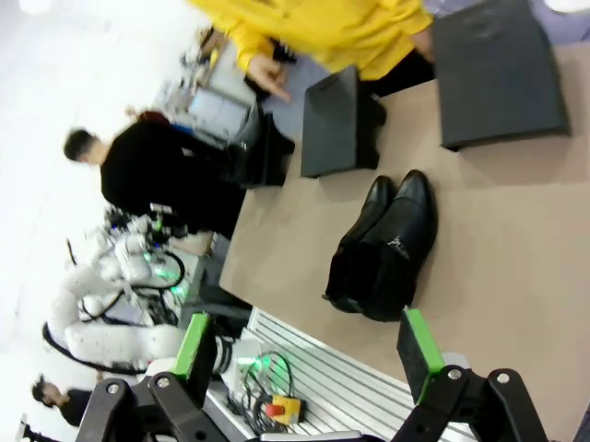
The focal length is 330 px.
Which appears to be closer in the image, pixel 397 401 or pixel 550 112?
pixel 550 112

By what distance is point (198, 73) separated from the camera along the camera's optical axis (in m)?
4.16

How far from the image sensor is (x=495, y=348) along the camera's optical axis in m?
0.38

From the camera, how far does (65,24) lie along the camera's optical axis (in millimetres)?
3891

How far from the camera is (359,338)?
1.938 ft

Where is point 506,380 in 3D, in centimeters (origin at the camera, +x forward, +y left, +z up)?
(8.3, -6.7, -4.9)

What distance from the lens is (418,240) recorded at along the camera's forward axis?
1.667 ft

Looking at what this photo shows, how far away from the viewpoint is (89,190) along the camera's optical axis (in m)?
4.78

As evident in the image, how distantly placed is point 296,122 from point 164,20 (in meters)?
3.12

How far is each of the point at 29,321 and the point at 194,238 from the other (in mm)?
4446

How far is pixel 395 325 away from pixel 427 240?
0.504 feet

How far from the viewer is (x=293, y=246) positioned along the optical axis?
885mm

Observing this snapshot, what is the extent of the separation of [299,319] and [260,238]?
14.63 inches

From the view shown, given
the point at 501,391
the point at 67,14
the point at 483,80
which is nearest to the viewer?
the point at 501,391

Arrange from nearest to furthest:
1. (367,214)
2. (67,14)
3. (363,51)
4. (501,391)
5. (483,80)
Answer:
1. (501,391)
2. (483,80)
3. (367,214)
4. (363,51)
5. (67,14)

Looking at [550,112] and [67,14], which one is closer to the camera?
[550,112]

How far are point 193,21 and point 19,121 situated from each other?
128.86 inches

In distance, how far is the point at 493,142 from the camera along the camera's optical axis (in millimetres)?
460

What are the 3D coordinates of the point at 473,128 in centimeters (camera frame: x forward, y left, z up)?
(43.9, -26.7, 14.9)

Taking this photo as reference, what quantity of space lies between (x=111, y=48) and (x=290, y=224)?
5.64 meters

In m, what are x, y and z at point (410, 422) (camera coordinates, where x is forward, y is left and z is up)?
(0.077, -0.032, -0.054)

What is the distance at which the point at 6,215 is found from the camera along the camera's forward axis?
3928 mm

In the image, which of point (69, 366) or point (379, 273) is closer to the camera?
point (379, 273)
